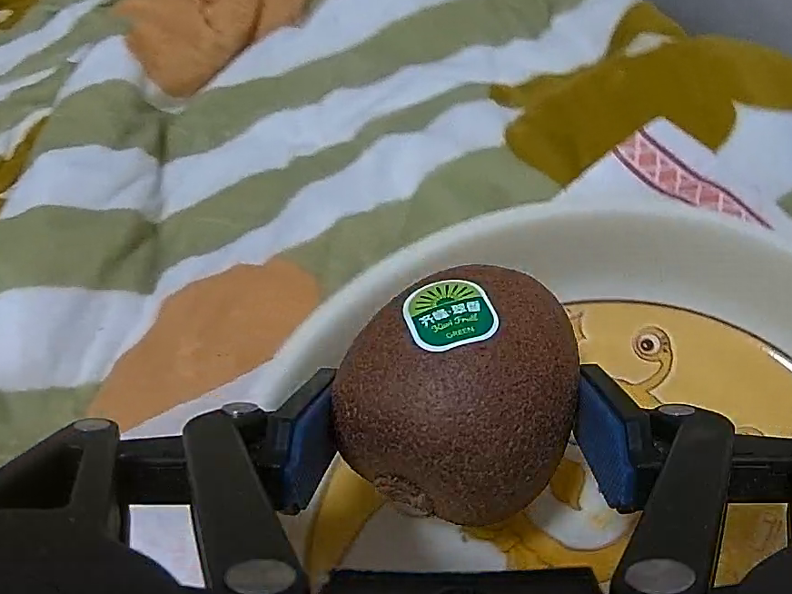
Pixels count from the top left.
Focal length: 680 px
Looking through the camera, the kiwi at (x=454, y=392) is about 12.2 centimetres away.
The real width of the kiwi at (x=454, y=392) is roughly 4.8 centimetres.
